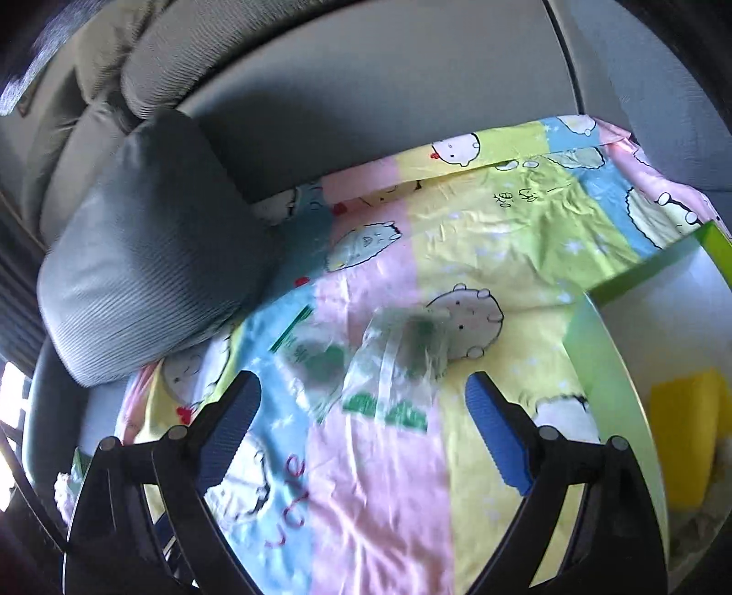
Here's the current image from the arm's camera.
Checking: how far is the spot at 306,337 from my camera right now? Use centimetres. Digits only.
22.9
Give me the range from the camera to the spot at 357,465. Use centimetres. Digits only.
19.4
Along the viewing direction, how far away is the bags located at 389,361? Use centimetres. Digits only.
17.9
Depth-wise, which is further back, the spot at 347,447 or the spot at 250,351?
spot at 250,351
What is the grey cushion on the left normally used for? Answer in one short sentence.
It is normally used to support someone's back or head when sitting or lying down.
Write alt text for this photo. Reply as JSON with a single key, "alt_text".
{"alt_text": "A robot gripper reaching toward clear plastic packets on a colourful striped cloth with cartoon animals, with a grey cushion on the left and an open box on the right."}
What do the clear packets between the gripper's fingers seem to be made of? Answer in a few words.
Thin, see-through plastic
